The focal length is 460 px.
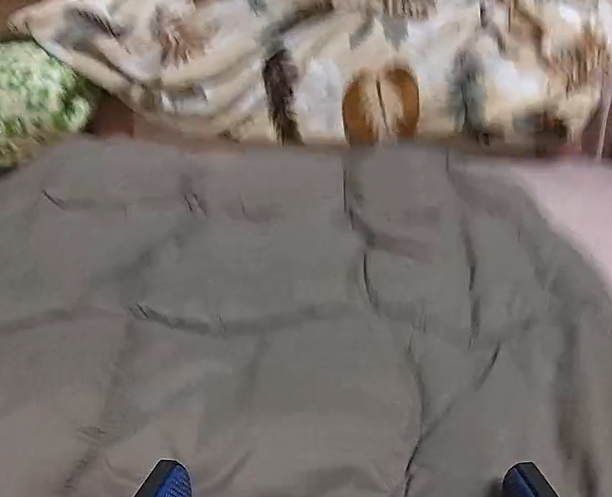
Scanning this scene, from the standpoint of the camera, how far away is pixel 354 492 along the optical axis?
11.4 centimetres

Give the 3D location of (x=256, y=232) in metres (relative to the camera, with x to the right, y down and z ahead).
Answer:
(-0.022, -0.008, 0.209)

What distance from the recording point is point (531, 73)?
0.613m

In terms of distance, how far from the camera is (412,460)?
0.124 metres

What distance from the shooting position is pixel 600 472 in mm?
109

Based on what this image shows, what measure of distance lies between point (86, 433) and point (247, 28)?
2.182 ft

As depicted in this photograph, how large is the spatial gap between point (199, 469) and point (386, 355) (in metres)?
0.073

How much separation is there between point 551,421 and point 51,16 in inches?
32.48

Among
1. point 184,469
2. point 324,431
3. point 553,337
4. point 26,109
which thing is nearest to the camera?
point 184,469

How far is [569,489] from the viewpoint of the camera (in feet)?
0.361

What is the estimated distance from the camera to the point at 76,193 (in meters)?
0.245

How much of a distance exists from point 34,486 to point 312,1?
72.6 centimetres

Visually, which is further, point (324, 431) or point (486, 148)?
point (486, 148)

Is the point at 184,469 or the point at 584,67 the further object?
the point at 584,67

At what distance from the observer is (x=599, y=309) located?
0.179m

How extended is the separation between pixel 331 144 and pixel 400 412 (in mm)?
556

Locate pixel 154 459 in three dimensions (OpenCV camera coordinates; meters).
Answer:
(-0.045, 0.059, 0.119)

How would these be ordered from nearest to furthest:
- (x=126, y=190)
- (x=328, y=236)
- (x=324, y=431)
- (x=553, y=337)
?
(x=324, y=431) → (x=553, y=337) → (x=328, y=236) → (x=126, y=190)

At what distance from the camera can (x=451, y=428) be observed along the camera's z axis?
132 millimetres

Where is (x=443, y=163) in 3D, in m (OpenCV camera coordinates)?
(0.090, -0.060, 0.299)

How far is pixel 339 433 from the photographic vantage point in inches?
5.03

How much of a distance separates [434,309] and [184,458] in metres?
0.109

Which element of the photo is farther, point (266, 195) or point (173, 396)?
point (266, 195)
